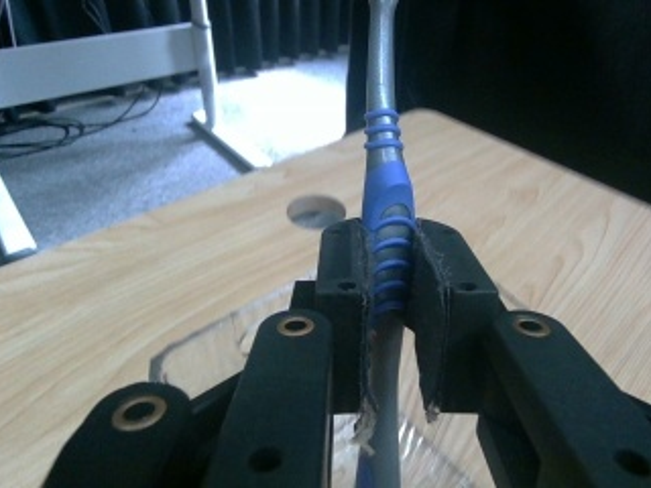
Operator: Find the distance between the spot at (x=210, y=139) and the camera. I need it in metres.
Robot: I'd estimate 1.723 m.
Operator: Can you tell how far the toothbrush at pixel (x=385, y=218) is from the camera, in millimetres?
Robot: That's 104 mm.
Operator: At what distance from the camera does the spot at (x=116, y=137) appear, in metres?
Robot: The spot at (x=116, y=137) sits about 1.702 m away.
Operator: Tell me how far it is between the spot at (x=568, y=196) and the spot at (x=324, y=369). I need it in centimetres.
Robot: About 42.4 cm apart.
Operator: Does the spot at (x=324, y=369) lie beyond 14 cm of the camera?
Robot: No
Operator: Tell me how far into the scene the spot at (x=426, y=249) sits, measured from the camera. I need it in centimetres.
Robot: The camera is 9.2 cm from the spot at (x=426, y=249).
